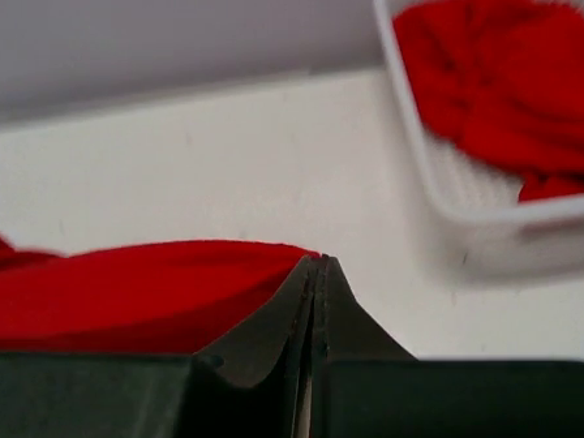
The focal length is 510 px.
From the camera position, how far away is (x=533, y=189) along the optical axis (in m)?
0.511

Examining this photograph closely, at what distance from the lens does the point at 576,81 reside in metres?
0.489

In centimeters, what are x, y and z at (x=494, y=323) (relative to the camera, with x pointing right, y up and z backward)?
(19.1, -9.9, -46.6)

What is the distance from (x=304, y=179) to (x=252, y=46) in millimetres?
203

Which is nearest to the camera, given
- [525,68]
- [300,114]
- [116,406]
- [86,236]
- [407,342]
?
[116,406]

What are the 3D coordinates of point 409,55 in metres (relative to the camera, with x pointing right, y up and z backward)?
(0.135, 0.187, -0.570)

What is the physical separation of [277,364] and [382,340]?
0.068 ft

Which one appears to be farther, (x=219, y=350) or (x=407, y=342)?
(x=407, y=342)

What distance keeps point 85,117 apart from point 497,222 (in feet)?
1.745

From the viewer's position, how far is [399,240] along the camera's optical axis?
52.7 centimetres

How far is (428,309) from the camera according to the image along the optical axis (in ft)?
1.584

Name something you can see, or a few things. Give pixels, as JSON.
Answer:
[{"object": "t-shirt", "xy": [117, 290]}]

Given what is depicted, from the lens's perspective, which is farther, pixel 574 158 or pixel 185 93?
pixel 185 93

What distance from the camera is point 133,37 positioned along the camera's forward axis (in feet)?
2.080

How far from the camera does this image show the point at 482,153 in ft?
1.742

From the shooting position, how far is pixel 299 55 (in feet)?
2.224

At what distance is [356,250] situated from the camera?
0.527 metres

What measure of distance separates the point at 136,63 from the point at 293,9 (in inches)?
8.39
